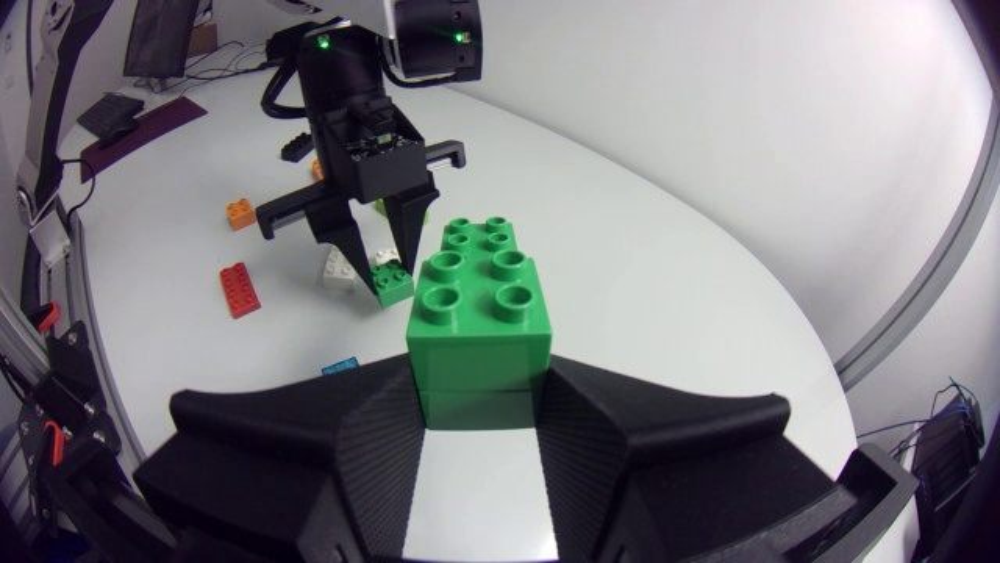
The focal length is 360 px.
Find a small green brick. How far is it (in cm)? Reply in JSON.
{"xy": [394, 282], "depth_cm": 28.0}
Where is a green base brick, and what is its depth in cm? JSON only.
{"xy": [457, 408], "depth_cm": 8.6}
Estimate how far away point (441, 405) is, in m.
0.085
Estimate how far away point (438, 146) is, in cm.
26.2
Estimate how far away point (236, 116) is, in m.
0.563
